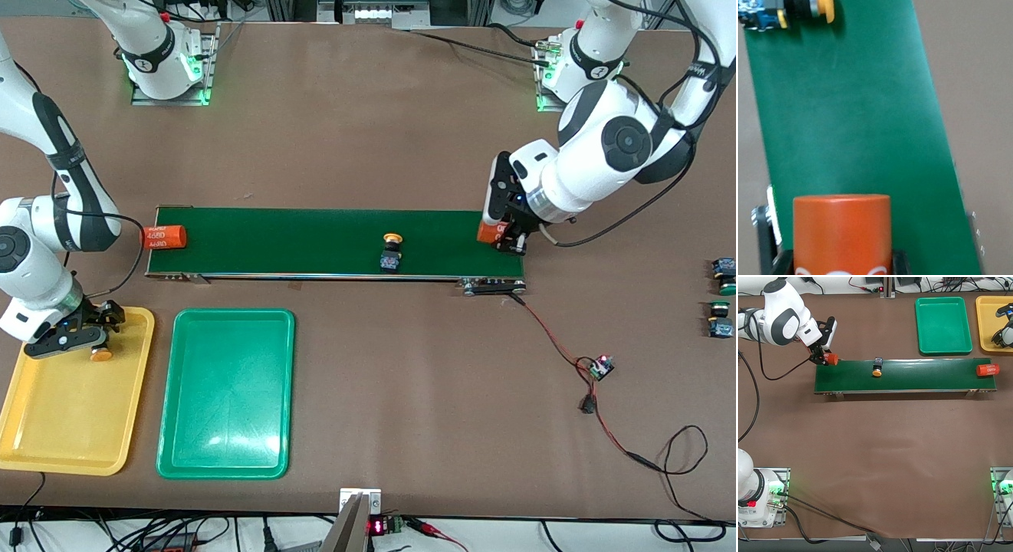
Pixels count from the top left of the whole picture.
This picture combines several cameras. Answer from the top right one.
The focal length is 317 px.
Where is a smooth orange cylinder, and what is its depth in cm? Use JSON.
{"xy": [842, 262], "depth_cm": 12.4}
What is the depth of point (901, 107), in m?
0.264
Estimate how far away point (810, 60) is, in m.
0.269
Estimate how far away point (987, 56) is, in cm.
34.9
